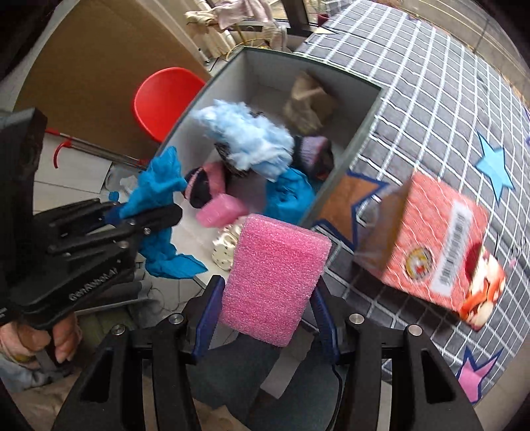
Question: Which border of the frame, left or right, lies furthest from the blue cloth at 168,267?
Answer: Right

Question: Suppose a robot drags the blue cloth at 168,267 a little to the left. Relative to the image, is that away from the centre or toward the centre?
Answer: Away from the centre

